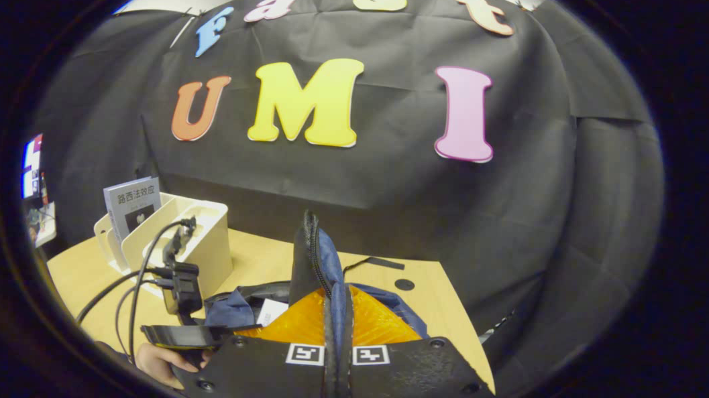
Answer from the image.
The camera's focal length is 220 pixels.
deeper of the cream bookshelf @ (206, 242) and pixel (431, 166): pixel (431, 166)
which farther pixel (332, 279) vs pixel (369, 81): pixel (369, 81)
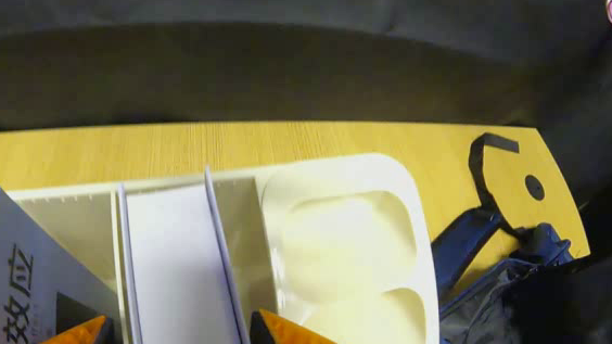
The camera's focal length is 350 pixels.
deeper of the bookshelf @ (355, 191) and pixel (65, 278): bookshelf @ (355, 191)
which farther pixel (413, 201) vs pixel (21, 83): pixel (21, 83)
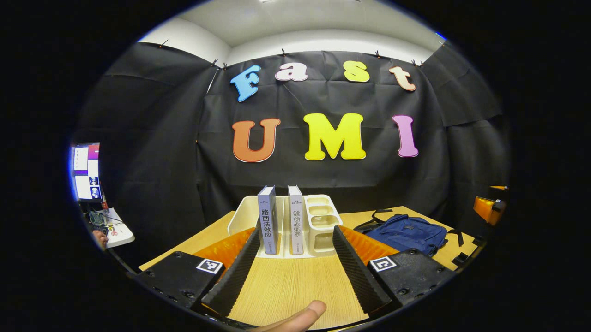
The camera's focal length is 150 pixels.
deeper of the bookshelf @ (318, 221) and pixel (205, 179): pixel (205, 179)
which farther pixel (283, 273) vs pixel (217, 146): pixel (217, 146)
